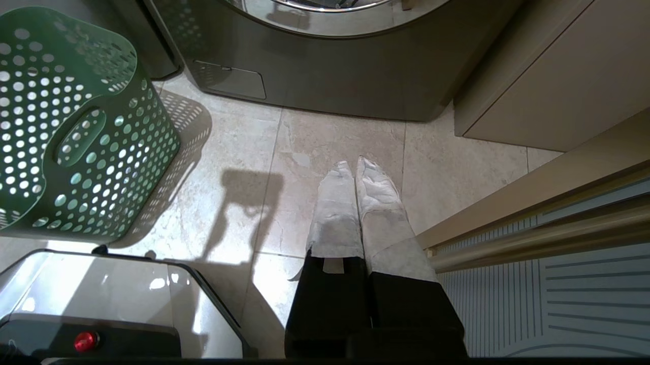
Find out if pixel [80, 46] is farther than 32 centimetres from the camera
Yes or no? -> Yes.
What's the distance to pixel [569, 278] from the camera position? No need to be exact. -> ~30 centimetres.
What's the spatial distance between pixel [28, 233] and pixel [80, 46]? No need to be exact. -> ~37 centimetres.
